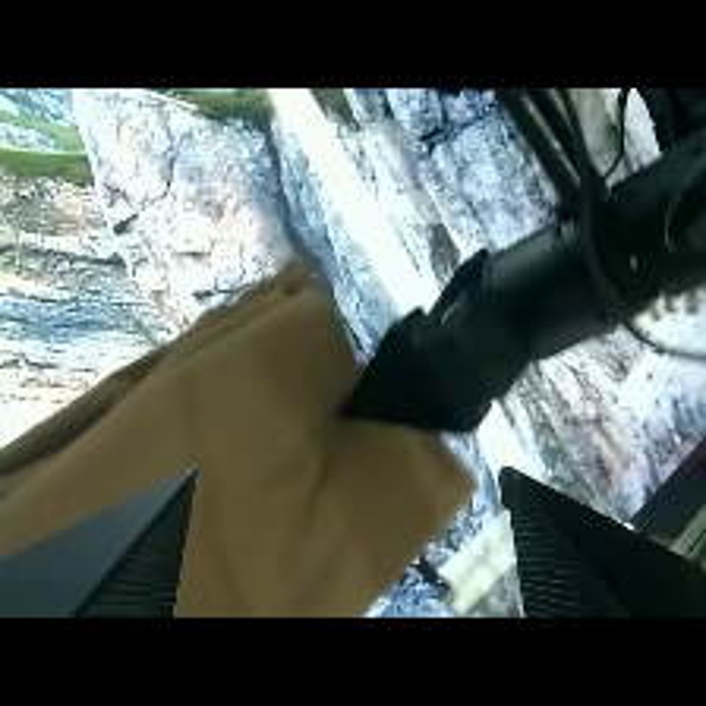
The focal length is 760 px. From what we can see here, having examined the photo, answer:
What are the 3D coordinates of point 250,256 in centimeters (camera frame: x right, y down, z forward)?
(-4.3, -5.9, 41.3)

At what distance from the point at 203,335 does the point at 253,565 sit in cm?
11.5

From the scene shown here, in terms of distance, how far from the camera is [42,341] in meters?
0.347

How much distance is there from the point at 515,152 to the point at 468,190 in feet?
0.211

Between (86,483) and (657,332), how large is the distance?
431 millimetres

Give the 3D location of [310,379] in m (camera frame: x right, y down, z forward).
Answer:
(-0.010, 0.007, 0.392)

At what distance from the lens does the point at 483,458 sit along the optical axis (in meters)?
0.449

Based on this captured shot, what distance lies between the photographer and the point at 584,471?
0.483m

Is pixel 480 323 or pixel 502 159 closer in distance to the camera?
pixel 480 323

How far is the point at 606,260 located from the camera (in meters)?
0.299

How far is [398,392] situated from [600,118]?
1.289 ft

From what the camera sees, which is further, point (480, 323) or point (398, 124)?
point (398, 124)

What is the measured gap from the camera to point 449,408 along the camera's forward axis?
33.5 centimetres

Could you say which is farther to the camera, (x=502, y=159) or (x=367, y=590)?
(x=502, y=159)

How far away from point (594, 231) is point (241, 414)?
179mm

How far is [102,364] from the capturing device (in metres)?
0.357

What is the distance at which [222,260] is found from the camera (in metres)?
0.404

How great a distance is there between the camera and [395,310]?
1.476ft

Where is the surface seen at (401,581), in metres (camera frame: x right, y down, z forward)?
(0.037, 0.112, 0.391)

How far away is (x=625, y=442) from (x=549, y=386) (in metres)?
0.069

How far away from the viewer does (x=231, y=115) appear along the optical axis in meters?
0.436
